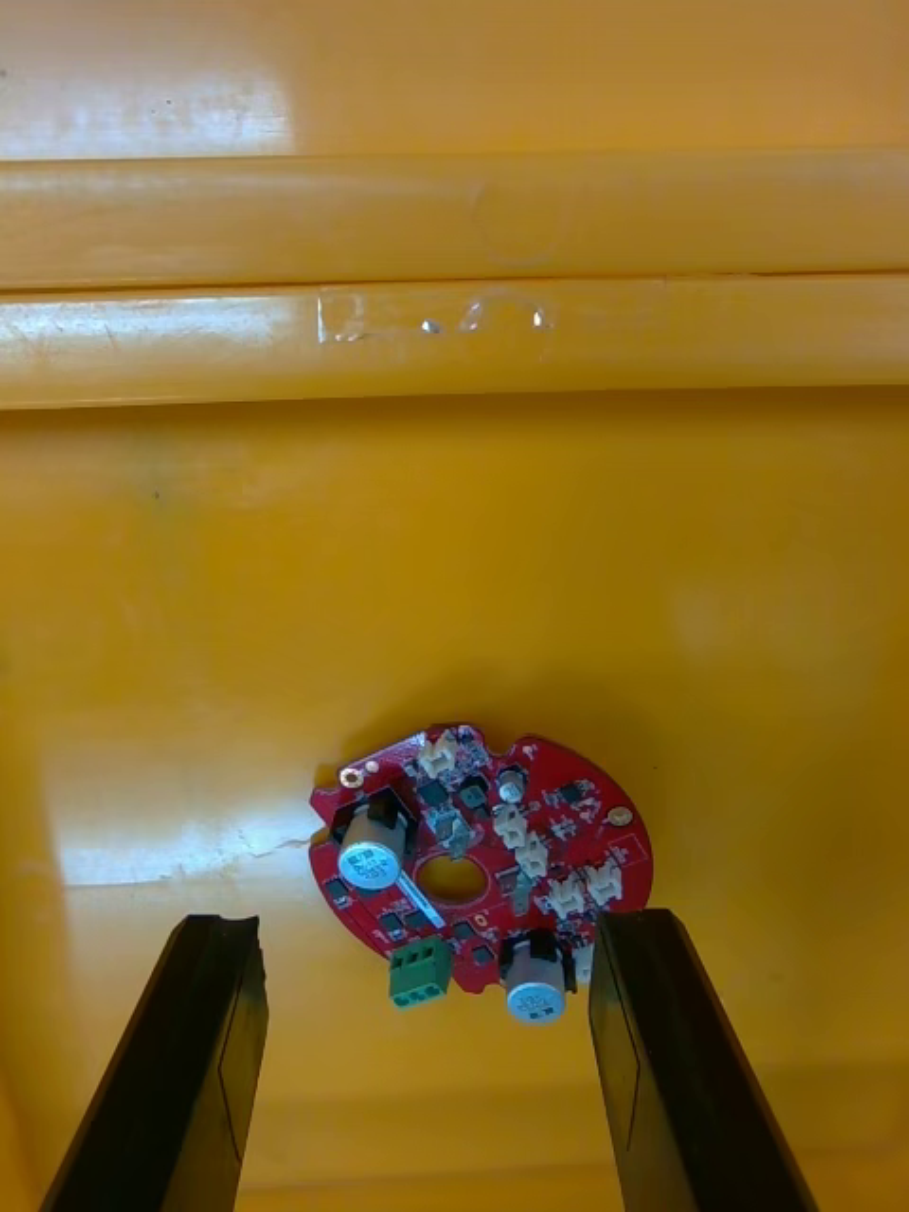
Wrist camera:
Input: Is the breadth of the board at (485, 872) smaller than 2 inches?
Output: No.
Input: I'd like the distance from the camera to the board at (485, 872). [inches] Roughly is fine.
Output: 8 inches.
